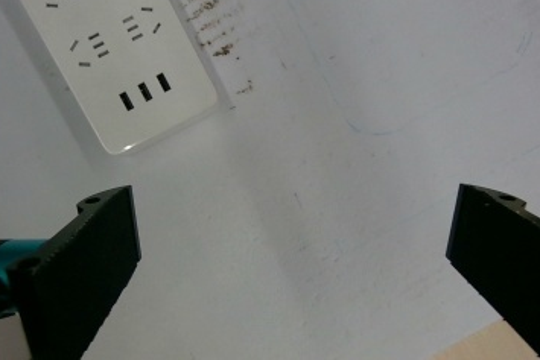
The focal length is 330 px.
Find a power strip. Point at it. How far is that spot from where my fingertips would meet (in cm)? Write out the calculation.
Where the fingertips would meet: pixel (282, 196), depth ≈ 11.2 cm
Power strip: pixel (119, 44), depth ≈ 21.9 cm
Ahead = object depth - fingertip depth = 21.9 - 11.2 = 10.7 cm
Right of the fingertips ≈ -10.0 cm
Down from the fingertips ≈ -9.5 cm
Straight-line distance = √(ahead² + right² + down²) = √(10.7² + (-10.0)² + (-9.5)²) = 17.5 cm
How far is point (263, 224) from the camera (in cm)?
26.4
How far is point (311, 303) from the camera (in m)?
0.271
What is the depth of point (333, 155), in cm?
26.4
